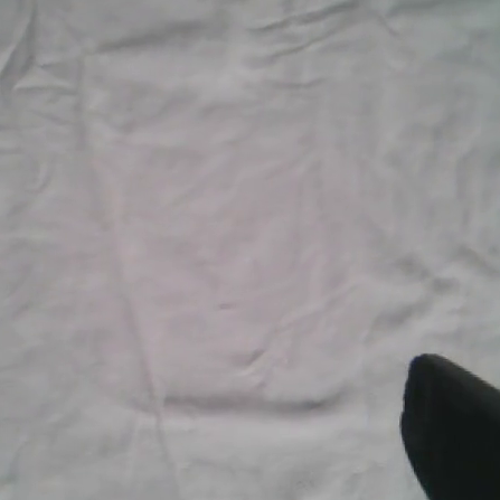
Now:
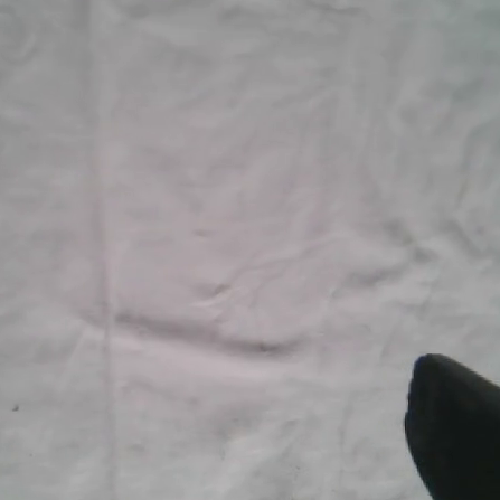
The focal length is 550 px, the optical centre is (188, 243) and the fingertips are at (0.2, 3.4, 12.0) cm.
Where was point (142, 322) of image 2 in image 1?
[189, 401]
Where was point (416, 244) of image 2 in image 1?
[433, 275]
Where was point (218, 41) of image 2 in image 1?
[205, 136]
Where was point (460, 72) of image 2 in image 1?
[433, 111]
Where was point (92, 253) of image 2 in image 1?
[129, 344]
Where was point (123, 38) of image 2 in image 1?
[123, 152]
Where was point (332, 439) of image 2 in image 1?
[400, 485]
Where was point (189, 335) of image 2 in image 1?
[236, 405]
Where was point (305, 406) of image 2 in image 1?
[365, 456]
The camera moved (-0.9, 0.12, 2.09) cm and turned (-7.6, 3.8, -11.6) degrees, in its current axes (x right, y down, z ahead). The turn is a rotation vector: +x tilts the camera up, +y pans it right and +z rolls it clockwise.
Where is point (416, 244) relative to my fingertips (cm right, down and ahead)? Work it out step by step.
Same point in image 1: (433, 275)
Lens distortion: small
With the camera's turn undone = (433, 275) rotated by (7.6, -3.8, 11.6) degrees = (386, 246)
Disparity in x = 386 - 416 = -30 px
Pixels from centre = 386 - 188 = 198 px
Depth = (focal length * move right - pixels from centre * move ahead) / disparity = (550 * (-0.9) - 198 * 2.09) / (-30) = (-495 - 413.82) / (-30) = -908.82 / (-30) = 30.3 cm
Right of the camera = (x - centre x) * depth / focal length = (416 - 188) * 30.3 / 550 = 12.6 cm
Down from the camera = (y - centre y) * depth / focal length = (244 - 243) * 30.3 / 550 = 0.1 cm
Offset = (right, down, depth) - fingertips = (12.6, 0.1, 30.3) - (0.2, 3.4, 12.0) = (12.4, -3.3, 18.3) cm
Between the fingers? no
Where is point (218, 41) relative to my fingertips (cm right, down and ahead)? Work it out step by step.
Same point in image 1: (205, 136)
Lens distortion: small
With the camera's turn undone = (205, 136) rotated by (7.6, -3.8, 11.6) degrees = (198, 61)
Disparity in x = 198 - 218 = -20 px
Pixels from centre = 198 - 188 = 10 px
Depth = (focal length * move right - pixels from centre * move ahead) / disparity = (550 * (-0.9) - 10 * 2.09) / (-20) = (-495 - 20.9) / (-20) = -515.9 / (-20) = 25.8 cm
Right of the camera = (x - centre x) * depth / focal length = (218 - 188) * 25.8 / 550 = 1.4 cm
Down from the camera = (y - centre y) * depth / focal length = (41 - 243) * 25.8 / 550 = -9.5 cm
Offset = (right, down, depth) - fingertips = (1.4, -9.5, 25.8) - (0.2, 3.4, 12.0) = (1.2, -12.9, 13.8) cm
Between the fingers? no
